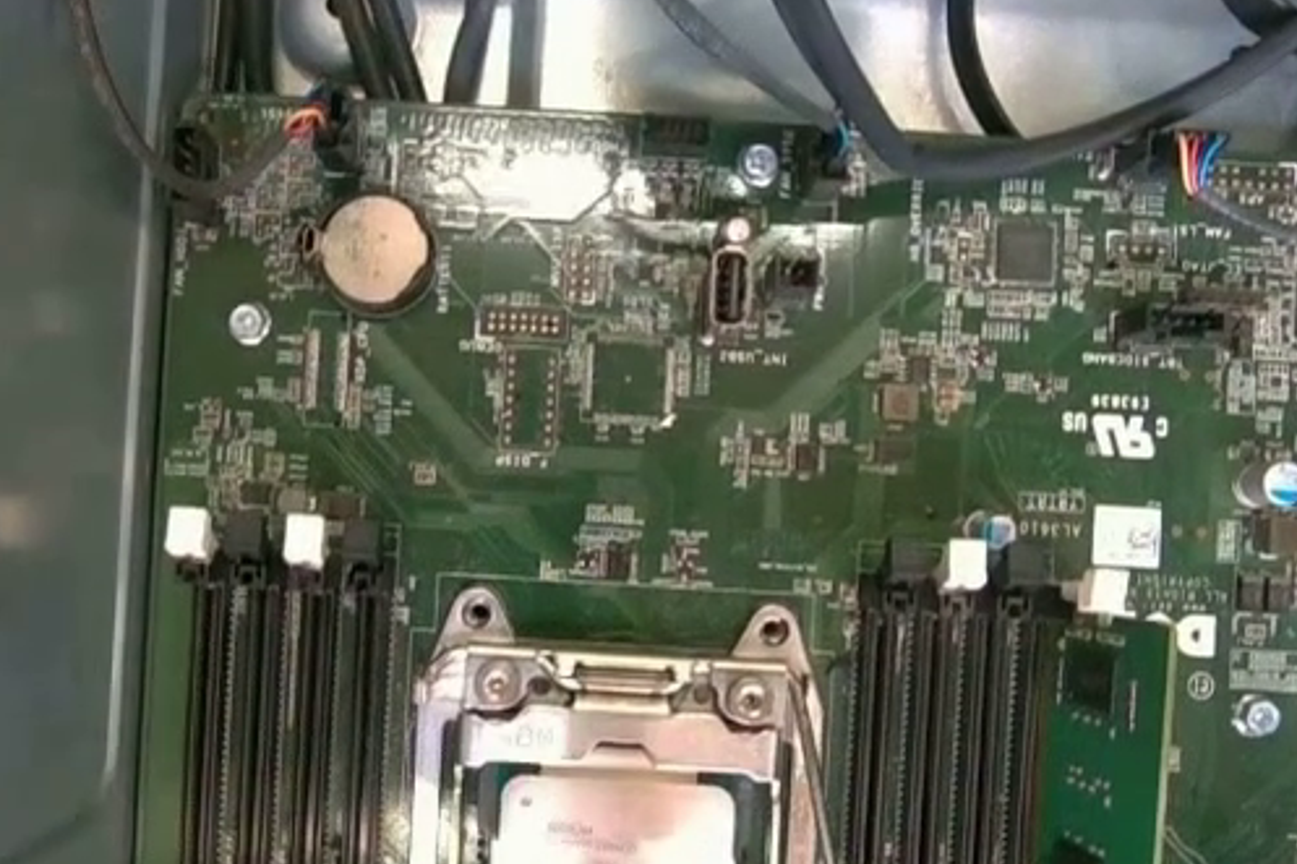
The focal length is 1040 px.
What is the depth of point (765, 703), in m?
0.19
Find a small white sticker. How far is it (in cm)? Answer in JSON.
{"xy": [1126, 531], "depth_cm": 19.5}
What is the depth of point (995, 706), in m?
0.19
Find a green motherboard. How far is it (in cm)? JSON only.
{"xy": [656, 379], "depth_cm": 19.6}
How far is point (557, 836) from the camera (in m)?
0.19
